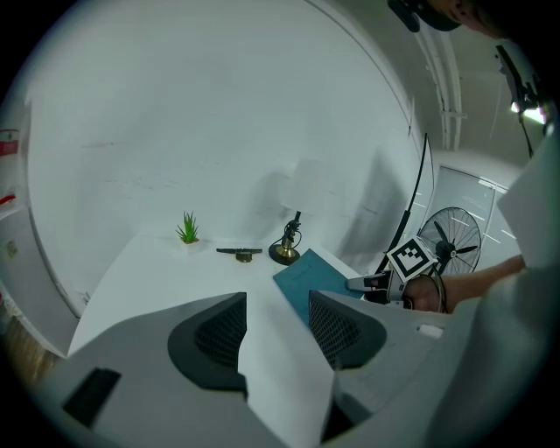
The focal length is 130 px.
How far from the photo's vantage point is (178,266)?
31.3cm

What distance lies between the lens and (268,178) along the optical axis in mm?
500

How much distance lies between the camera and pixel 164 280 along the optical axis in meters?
0.251

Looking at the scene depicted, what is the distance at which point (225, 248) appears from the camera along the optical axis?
47.8cm

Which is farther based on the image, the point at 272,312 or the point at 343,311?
the point at 272,312

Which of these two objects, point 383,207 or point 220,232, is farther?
point 383,207

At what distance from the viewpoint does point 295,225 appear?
48.8 cm

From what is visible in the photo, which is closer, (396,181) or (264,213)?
(264,213)

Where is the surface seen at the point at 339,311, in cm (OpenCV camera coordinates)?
(3.3, 5.0, 6.4)

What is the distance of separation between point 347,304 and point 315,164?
0.416m

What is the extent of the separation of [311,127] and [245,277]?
64.5 cm

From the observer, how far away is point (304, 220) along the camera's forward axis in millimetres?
662

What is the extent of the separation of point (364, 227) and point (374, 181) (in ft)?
1.246

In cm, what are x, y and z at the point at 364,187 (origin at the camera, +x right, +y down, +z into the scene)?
(58.4, -25.1, 81.4)

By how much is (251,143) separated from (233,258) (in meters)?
0.411

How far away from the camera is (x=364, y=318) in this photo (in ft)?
0.168

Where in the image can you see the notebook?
[306,278]

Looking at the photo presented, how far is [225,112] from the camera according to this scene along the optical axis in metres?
0.342
